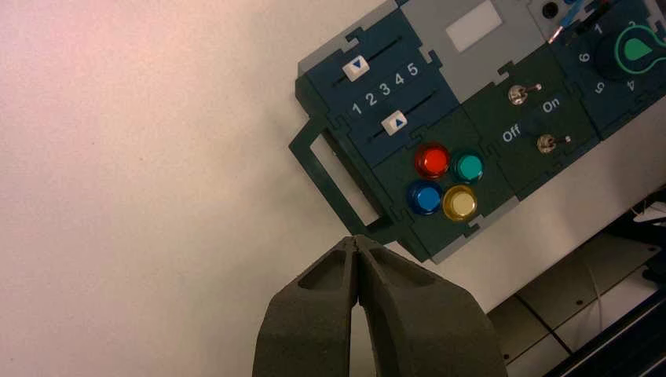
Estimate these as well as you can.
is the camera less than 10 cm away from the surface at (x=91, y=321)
no
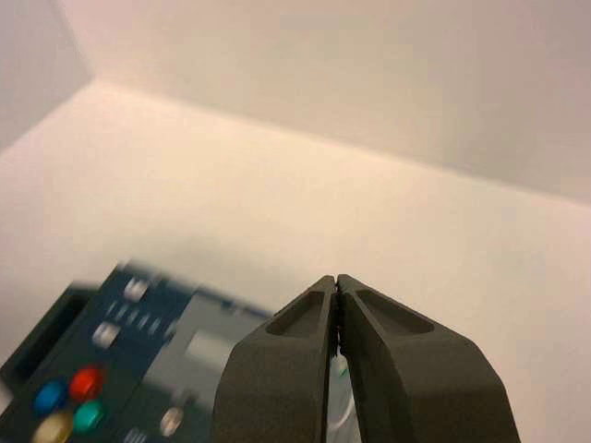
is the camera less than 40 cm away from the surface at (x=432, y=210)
no
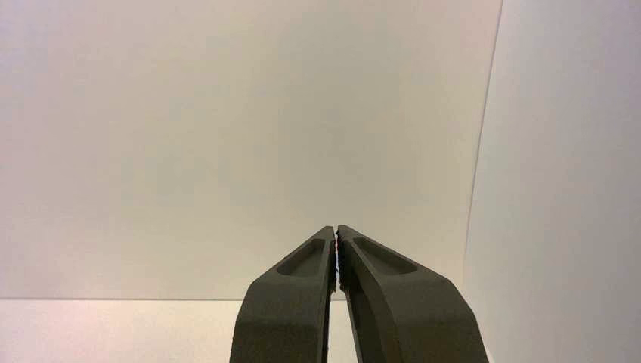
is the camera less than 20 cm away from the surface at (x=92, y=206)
no
